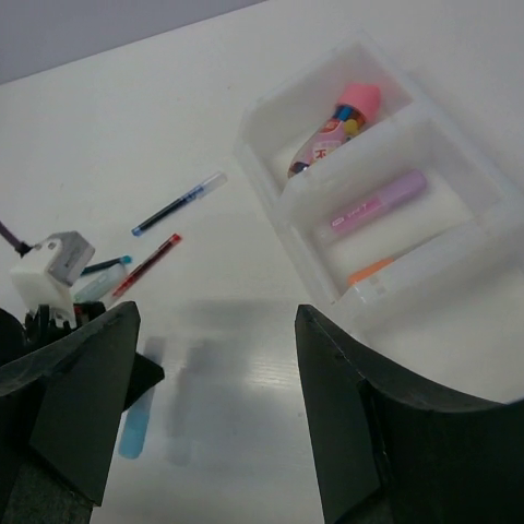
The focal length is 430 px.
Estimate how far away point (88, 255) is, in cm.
34.6
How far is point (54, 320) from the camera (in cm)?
33.9
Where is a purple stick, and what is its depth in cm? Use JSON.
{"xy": [377, 202], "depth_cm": 42.2}
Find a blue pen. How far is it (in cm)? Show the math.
Location: (178, 204)
Edges: (132, 233), (224, 175)
Size in pixels = √((224 - 132)² + (233 - 175)²) = 109 px
Physical size ≈ 14.2 cm
Distance from the camera = focal length · physical size / size in pixels = 430 · 14.2 / 109 = 56.0 cm
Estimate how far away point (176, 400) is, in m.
0.46
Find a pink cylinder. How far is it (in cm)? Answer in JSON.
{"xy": [336, 120], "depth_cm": 44.7}
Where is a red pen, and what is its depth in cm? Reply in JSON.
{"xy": [145, 265], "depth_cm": 53.7}
